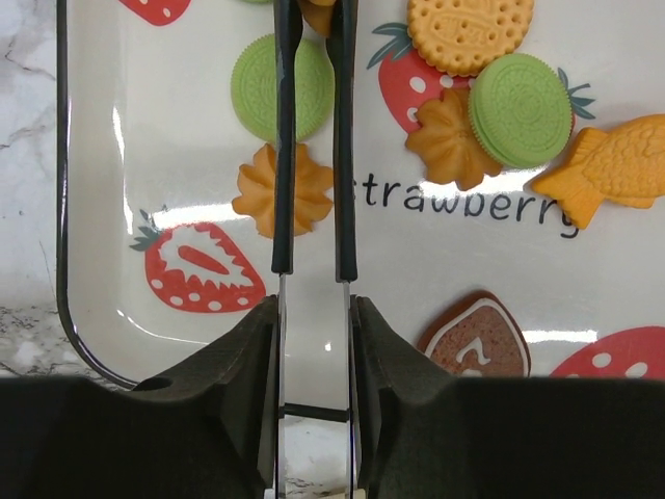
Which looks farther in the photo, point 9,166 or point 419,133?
point 9,166

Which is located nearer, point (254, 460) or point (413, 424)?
point (413, 424)

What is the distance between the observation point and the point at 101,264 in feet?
0.62

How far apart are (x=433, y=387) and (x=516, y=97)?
0.425 ft

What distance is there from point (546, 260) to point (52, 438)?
0.19 m

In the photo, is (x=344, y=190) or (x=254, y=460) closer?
(x=254, y=460)

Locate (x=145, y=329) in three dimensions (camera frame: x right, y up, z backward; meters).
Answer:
(-0.093, -0.036, -0.197)

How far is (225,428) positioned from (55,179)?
18.8cm

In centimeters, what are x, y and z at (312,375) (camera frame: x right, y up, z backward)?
(-1.1, -5.8, -19.6)

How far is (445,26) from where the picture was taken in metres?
0.16

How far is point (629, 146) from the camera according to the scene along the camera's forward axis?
15.4 centimetres

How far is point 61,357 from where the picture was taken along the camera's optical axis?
210 millimetres

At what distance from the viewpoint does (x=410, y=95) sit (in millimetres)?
173

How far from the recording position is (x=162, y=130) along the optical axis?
0.599 feet

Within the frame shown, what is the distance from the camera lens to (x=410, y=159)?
0.581 ft

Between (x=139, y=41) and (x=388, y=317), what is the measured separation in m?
0.17

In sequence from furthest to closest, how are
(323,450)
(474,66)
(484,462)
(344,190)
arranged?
(323,450) → (474,66) → (344,190) → (484,462)

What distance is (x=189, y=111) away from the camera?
0.18 meters

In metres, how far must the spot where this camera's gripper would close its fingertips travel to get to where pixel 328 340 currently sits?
0.05

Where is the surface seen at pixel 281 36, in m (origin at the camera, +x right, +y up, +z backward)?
(-0.017, 0.068, -0.126)

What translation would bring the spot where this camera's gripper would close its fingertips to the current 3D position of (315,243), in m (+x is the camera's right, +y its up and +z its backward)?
(-0.003, 0.024, -0.037)

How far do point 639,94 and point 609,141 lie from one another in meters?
0.03

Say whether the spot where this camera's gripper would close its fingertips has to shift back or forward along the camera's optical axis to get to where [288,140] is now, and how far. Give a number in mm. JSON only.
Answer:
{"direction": "back", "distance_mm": 24}

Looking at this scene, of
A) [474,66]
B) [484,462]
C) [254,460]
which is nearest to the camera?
[484,462]

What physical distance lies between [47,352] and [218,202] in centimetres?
12.5

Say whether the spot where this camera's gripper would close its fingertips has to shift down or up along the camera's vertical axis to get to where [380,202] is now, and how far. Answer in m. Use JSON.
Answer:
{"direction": "up", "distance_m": 0.042}

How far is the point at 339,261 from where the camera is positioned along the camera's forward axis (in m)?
0.12
